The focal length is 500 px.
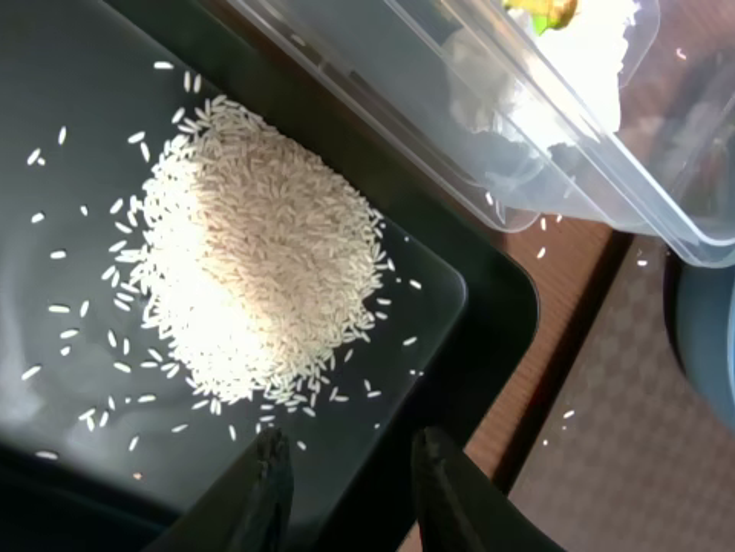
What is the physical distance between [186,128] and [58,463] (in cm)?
14.0

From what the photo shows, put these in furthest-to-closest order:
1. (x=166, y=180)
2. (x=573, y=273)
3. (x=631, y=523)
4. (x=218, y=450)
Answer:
(x=631, y=523) > (x=573, y=273) > (x=218, y=450) > (x=166, y=180)

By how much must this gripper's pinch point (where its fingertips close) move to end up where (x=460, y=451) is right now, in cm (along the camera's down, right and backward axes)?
(-0.5, 2.0, 1.3)

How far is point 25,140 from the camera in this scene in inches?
6.55

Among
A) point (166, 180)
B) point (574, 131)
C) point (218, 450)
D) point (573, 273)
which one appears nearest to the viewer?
point (574, 131)

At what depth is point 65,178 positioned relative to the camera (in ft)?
0.567

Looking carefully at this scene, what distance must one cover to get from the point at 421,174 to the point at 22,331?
0.558 ft

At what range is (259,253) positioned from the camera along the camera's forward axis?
0.201 metres

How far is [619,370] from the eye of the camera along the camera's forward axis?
290mm

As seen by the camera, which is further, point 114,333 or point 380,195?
point 380,195

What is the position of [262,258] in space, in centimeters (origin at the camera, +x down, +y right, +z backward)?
(-0.7, -4.3, -20.2)

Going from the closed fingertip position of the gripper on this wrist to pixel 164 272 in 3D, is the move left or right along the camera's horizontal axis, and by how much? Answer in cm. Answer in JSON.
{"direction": "left", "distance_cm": 7.4}

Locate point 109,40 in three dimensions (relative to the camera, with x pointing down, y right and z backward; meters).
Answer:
(-0.083, -0.091, -0.171)

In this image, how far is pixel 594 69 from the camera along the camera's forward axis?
21.1cm

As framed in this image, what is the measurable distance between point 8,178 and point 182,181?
0.058 meters

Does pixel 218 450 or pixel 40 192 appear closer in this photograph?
pixel 40 192

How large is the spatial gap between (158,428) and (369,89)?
6.44 inches

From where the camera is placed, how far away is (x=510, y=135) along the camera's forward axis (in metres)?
0.170

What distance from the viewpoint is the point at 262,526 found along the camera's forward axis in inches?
2.91

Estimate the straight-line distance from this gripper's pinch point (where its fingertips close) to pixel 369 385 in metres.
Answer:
0.139

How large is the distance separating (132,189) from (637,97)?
0.253 m

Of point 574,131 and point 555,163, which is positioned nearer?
point 574,131

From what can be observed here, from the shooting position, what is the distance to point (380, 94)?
0.206 metres

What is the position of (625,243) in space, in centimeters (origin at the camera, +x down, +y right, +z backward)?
(-1.8, 14.2, -27.9)

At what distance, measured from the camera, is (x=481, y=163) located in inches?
8.63

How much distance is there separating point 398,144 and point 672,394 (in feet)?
0.777

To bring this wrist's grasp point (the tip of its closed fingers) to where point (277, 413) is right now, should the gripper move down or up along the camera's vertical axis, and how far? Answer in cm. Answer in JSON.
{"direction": "down", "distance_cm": 2.7}
